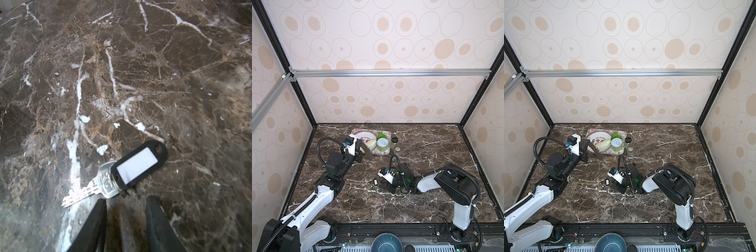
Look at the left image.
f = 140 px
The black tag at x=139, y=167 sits 2.7cm from the gripper's fingertips.
